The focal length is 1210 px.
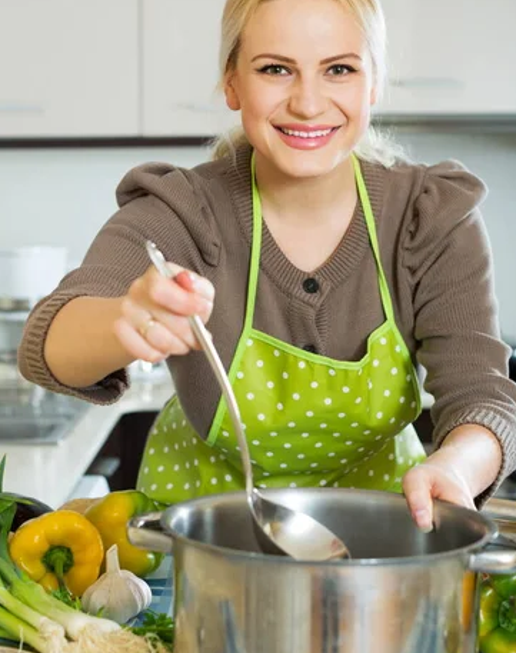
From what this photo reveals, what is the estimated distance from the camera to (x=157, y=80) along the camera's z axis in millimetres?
3060

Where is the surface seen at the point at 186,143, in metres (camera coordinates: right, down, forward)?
(-0.18, -0.47, 3.12)

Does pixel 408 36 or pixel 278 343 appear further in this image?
pixel 408 36

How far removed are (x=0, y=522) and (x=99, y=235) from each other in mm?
380

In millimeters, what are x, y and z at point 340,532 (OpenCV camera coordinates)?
(73, 181, 1067)

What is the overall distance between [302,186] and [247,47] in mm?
216

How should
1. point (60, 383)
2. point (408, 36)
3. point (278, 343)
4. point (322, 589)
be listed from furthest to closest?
1. point (408, 36)
2. point (278, 343)
3. point (60, 383)
4. point (322, 589)

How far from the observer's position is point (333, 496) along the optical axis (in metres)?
1.07

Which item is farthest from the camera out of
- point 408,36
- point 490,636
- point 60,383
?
point 408,36

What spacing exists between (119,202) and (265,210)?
19 cm

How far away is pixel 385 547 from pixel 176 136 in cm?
216

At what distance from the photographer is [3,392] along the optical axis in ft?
9.94

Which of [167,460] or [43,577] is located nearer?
[43,577]

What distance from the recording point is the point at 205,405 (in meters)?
1.57

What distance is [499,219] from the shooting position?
342 centimetres

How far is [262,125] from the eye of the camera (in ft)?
4.60

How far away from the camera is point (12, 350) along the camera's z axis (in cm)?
317

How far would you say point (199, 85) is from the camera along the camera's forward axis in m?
3.07

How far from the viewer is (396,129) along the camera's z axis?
323 centimetres

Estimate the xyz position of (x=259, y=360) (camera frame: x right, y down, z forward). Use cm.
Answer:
(0, 4, 156)

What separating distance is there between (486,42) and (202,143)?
0.77m

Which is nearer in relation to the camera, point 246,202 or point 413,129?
point 246,202

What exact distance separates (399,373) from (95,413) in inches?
52.9
